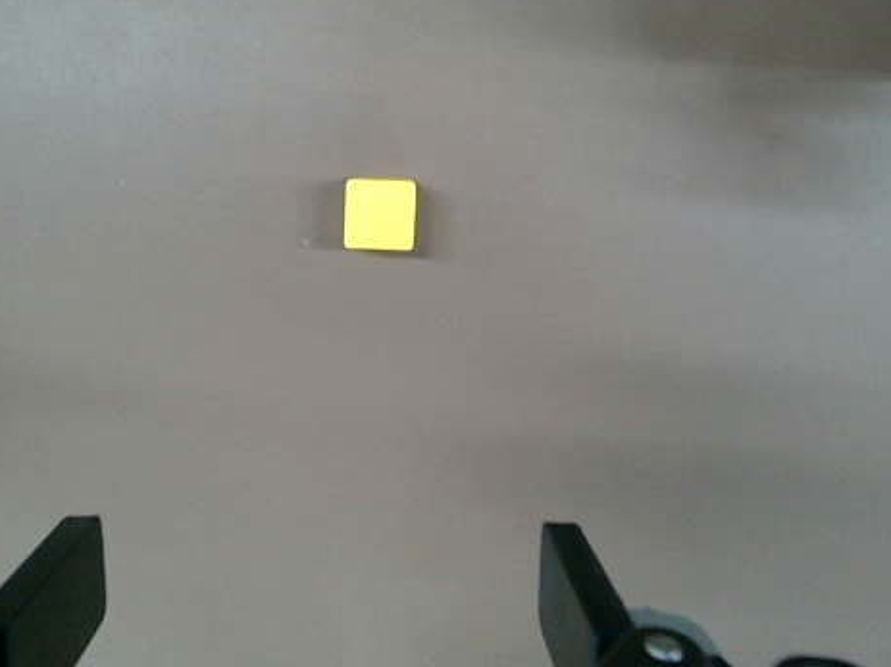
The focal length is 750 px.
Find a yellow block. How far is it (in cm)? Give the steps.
Position in the image: (380, 204)
Edges: (345, 215), (414, 215)
Size in the image = 414 - 345 = 69 px
Real size: about 4.9 cm
Depth = focal length * real size / size in the image = 750 * 4.9 / 69 = 53.3 cm
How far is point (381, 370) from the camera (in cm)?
59.7
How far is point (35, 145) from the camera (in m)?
0.579
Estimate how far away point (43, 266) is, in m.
0.593
